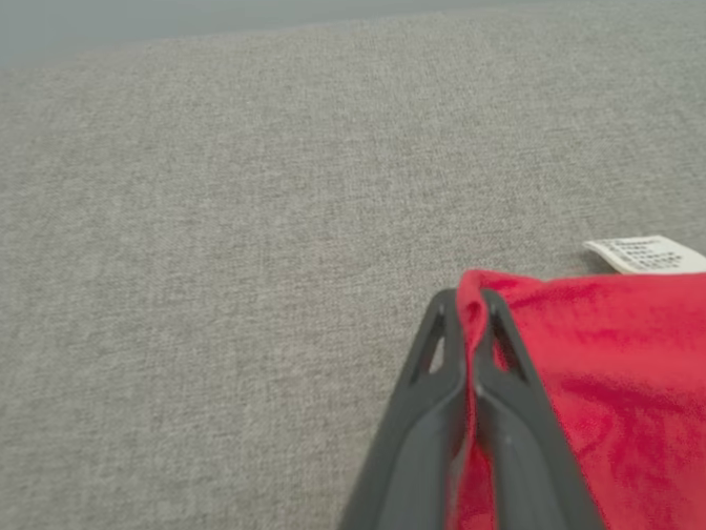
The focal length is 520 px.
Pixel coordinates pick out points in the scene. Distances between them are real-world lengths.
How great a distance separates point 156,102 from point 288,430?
157mm

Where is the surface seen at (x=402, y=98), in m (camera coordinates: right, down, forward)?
(0.019, -0.066, 0.204)

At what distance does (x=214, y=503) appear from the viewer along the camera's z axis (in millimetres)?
123

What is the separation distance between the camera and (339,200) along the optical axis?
172mm

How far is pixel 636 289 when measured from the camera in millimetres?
124

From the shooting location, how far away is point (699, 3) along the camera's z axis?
0.753 feet

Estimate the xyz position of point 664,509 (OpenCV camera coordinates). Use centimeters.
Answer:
(6.5, 5.2, 10.1)

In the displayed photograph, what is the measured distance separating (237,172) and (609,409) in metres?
0.139

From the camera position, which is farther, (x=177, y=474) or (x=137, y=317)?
(x=137, y=317)

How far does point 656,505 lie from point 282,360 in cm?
9.4

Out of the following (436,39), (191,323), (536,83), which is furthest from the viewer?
(436,39)

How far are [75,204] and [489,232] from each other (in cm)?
13.6

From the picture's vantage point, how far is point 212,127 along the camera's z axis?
20.9 centimetres

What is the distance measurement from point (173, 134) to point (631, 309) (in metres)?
0.172

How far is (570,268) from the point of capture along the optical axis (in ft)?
0.460

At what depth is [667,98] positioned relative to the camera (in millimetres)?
180

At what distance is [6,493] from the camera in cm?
13.5

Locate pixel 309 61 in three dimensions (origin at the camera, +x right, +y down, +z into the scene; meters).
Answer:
(-0.019, -0.089, 0.233)

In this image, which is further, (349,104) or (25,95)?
(25,95)

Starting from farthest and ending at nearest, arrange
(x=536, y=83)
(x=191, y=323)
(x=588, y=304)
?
(x=536, y=83) → (x=191, y=323) → (x=588, y=304)

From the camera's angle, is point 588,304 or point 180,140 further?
point 180,140

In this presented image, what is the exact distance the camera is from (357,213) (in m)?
0.168

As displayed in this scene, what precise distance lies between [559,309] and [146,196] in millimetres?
138
